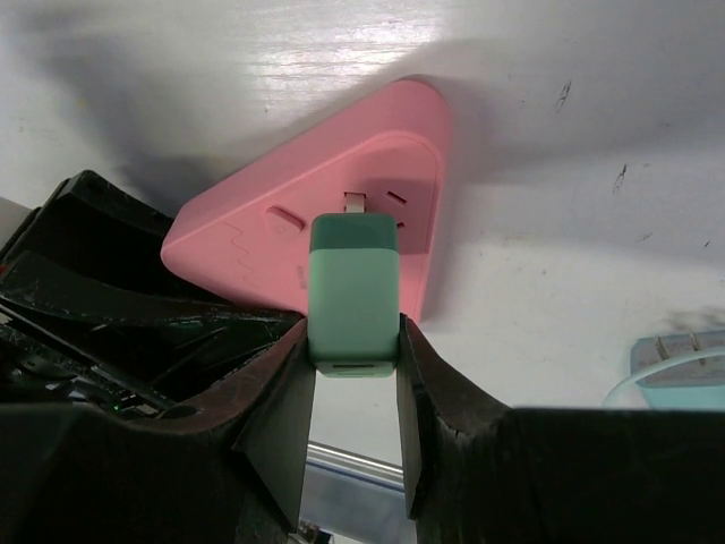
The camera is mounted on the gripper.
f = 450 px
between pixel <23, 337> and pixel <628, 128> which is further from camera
pixel <23, 337>

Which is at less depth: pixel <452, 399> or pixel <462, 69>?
pixel <452, 399>

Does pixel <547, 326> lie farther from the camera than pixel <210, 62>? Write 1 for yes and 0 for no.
1

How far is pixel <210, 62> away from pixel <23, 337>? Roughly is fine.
around 5 inches

